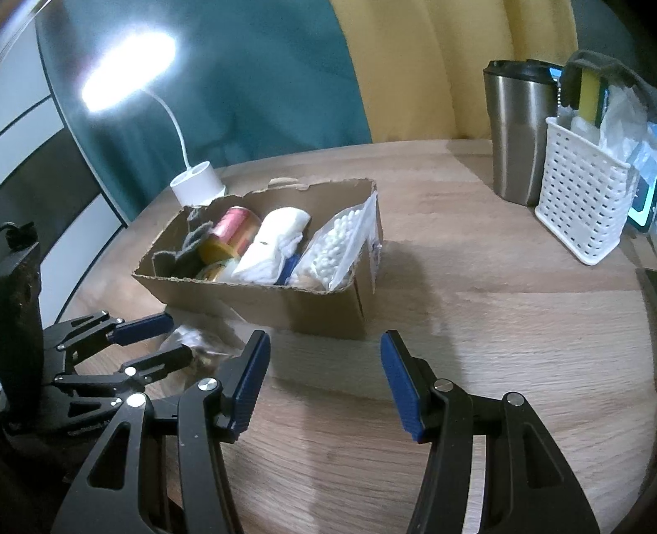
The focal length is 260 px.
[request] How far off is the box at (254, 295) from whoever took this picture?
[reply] Approximately 0.169 m
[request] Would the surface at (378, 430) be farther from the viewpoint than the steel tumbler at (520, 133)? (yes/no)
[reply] No
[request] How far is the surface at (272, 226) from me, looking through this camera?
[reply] Approximately 0.237 m
